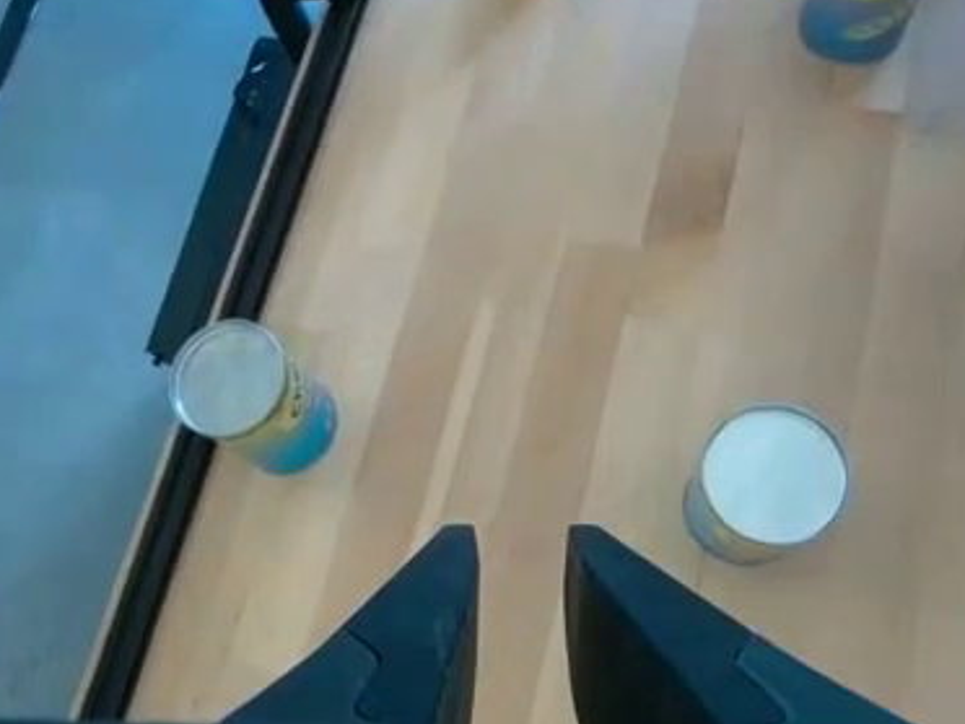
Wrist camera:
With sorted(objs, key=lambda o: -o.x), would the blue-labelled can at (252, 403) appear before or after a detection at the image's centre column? After.
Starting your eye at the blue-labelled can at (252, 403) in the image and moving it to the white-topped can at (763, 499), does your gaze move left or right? Right.
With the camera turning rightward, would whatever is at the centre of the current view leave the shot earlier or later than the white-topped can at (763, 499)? Earlier.
